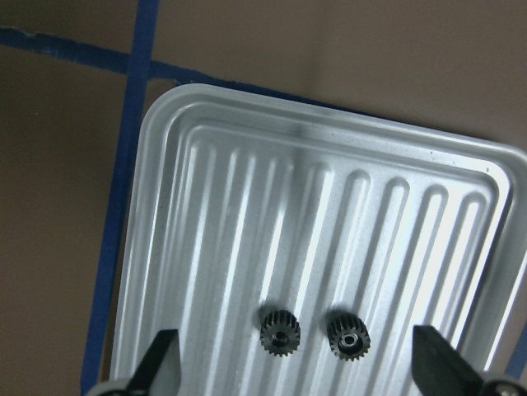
**Are the gripper and the pale silvery ribbed metal tray at [248, 199] aligned to within 2 cm?**
No

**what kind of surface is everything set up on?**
a brown surface with blue tape lines

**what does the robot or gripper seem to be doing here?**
it seems to be reaching in to pick up one of the small black gears.

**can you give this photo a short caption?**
two little black gears on a ribbed metal tray

**what's the forward distance to the pale silvery ribbed metal tray at [248, 199] from the fingertips along the approach axis
Give it in centimeters. Use a full sentence.**
For the fingertips to be even with the pale silvery ribbed metal tray at [248, 199], the arm must advance 4.5 cm.

